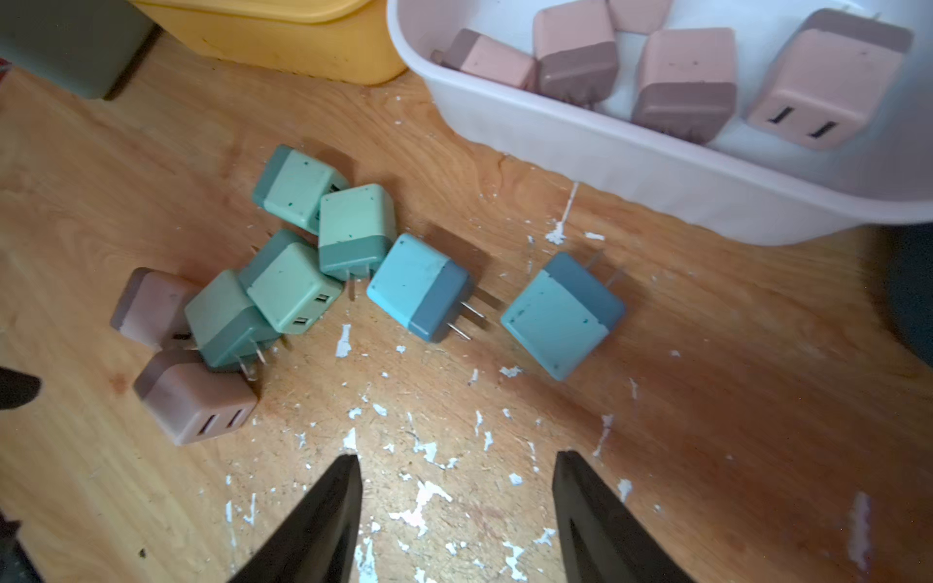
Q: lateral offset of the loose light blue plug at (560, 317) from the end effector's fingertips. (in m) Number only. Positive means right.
0.05
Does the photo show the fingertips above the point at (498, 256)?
no
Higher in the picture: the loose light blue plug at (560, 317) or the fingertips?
the loose light blue plug at (560, 317)
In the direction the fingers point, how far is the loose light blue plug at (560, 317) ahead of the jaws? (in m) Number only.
0.07
